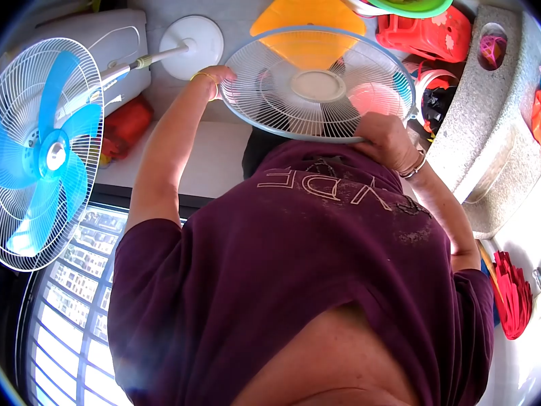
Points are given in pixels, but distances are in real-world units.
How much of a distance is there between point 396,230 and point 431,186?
0.200 meters

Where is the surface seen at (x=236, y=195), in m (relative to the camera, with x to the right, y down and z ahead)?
(-0.032, -0.007, 0.194)

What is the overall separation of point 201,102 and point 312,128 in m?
0.213

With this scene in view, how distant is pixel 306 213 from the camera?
165mm

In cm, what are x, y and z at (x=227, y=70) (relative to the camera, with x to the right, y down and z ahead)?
(-9.1, -28.0, 37.2)

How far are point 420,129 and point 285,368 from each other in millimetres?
1095

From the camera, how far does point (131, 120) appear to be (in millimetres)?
875

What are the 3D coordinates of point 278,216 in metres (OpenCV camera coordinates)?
(0.006, 0.011, 0.165)

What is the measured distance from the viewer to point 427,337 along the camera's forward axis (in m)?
0.099

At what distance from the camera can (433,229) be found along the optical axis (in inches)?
5.96

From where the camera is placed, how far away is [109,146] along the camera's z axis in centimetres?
70.7

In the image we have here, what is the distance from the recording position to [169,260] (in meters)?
0.166

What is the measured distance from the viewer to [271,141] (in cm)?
49.4

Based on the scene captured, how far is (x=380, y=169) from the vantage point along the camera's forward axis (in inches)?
11.25

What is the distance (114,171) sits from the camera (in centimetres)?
81.6

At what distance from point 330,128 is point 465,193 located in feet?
1.493
